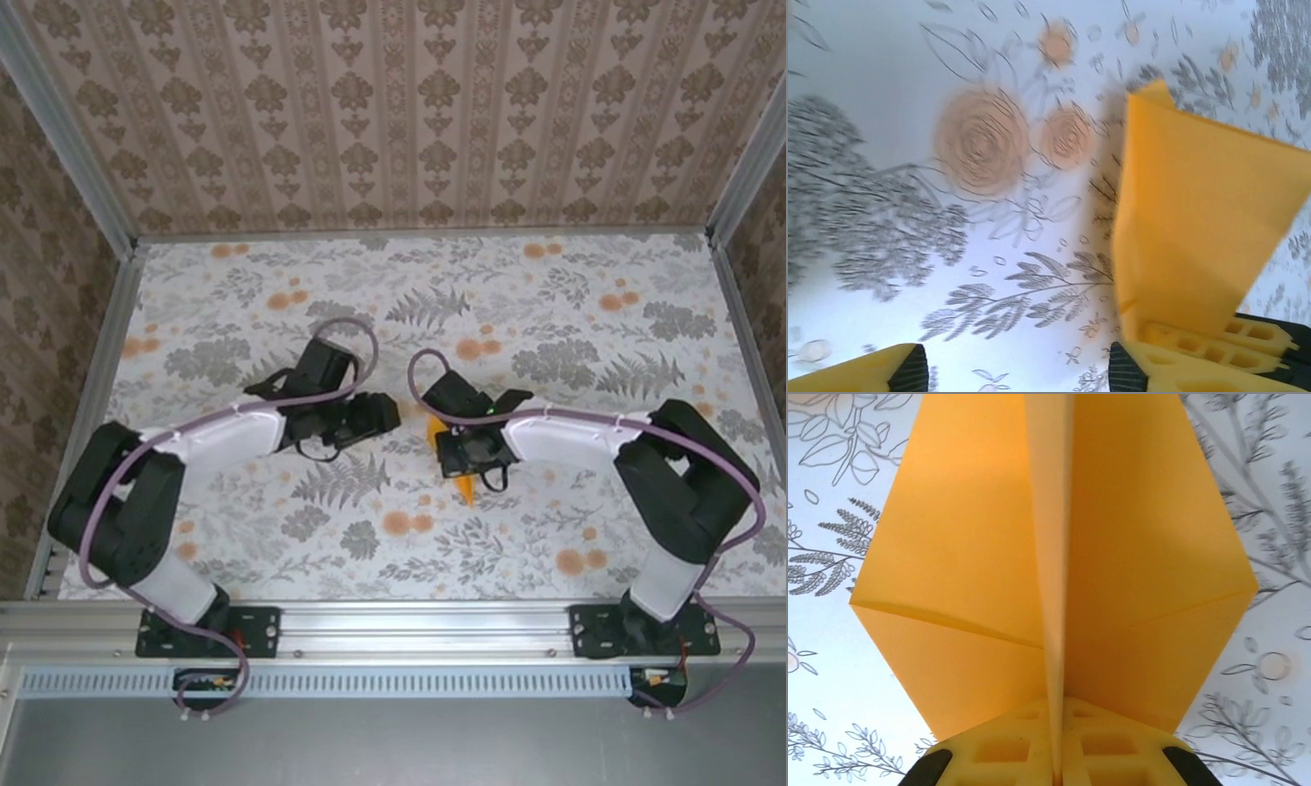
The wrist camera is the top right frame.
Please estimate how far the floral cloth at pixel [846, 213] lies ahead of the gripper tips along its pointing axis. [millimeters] 37 millimeters.
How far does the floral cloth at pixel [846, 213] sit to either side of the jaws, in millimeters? Left by 54 millimeters.
